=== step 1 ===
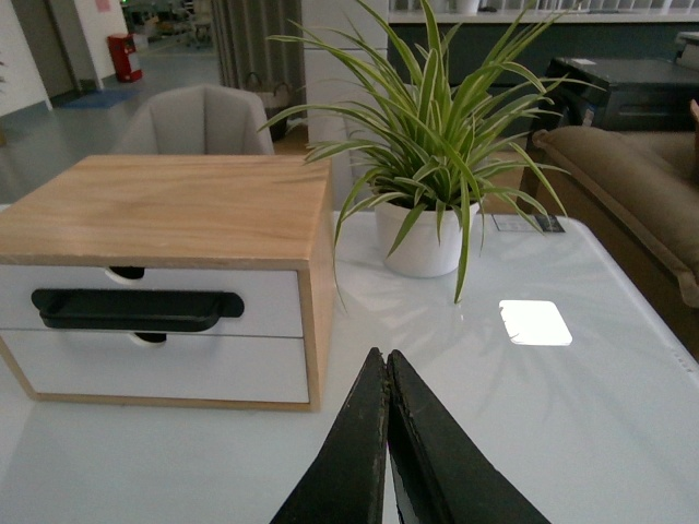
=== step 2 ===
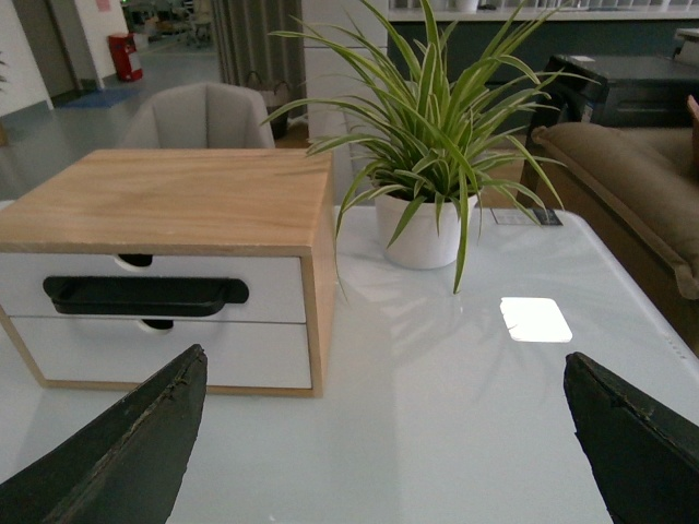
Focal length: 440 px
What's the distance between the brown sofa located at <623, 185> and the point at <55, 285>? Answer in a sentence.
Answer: The real-world distance between the brown sofa located at <623, 185> and the point at <55, 285> is approximately 138 cm.
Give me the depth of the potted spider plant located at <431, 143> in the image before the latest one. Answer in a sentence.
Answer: The camera is separated from the potted spider plant located at <431, 143> in the image before the latest one by 61 cm.
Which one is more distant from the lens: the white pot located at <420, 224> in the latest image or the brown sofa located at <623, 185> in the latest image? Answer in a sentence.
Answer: Seen from the camera, of the white pot located at <420, 224> in the latest image and the brown sofa located at <623, 185> in the latest image the further one is the brown sofa.
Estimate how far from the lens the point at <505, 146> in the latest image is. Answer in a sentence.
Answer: Along the camera's viewing axis, the point at <505, 146> in the latest image is 65 cm out.
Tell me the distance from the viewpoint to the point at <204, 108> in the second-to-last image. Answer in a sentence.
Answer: The range from the camera to the point at <204, 108> in the second-to-last image is 120 cm.
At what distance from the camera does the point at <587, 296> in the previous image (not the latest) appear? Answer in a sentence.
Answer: The point at <587, 296> in the previous image (not the latest) appears at a camera distance of 69 cm.
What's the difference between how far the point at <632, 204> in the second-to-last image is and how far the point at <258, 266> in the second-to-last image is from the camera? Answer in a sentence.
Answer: From the viewpoint, the point at <632, 204> in the second-to-last image is farther than the point at <258, 266> in the second-to-last image by approximately 80 cm.
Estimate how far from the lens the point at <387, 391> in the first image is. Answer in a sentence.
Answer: The scene depth at the point at <387, 391> in the first image is 8 cm.
